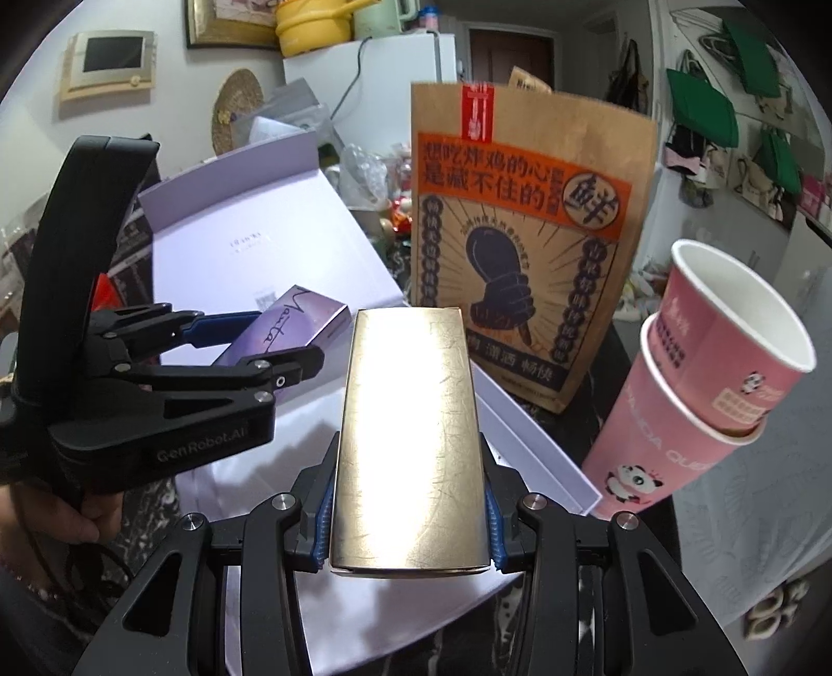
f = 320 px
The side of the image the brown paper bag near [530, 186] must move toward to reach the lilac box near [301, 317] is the left.
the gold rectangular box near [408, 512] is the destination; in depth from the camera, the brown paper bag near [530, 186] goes closer
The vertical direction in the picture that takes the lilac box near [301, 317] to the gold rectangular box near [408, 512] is down.
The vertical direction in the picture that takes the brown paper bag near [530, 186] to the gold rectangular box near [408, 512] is down.
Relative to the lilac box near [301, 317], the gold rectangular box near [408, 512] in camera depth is closer.
